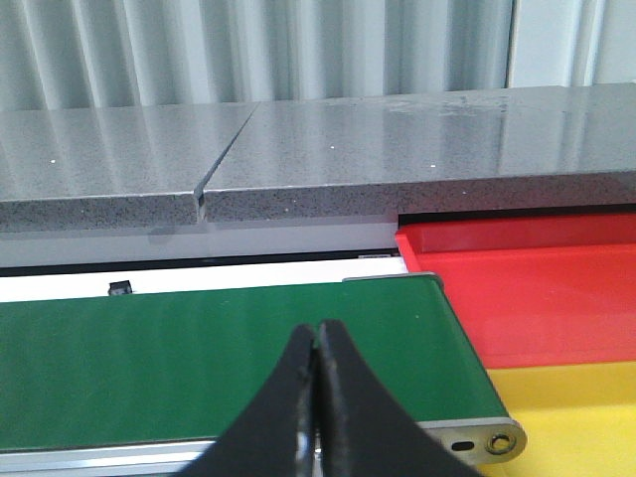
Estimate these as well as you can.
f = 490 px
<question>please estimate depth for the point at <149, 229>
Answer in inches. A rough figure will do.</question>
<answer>around 22 inches</answer>
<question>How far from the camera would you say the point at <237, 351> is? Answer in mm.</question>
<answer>around 317 millimeters</answer>
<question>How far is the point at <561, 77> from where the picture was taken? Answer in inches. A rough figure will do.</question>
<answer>around 41 inches</answer>
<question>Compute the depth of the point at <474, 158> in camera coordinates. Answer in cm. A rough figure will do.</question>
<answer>around 59 centimeters</answer>
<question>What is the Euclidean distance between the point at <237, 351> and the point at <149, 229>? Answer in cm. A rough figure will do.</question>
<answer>around 28 centimeters</answer>
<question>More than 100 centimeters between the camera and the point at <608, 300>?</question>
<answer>no</answer>
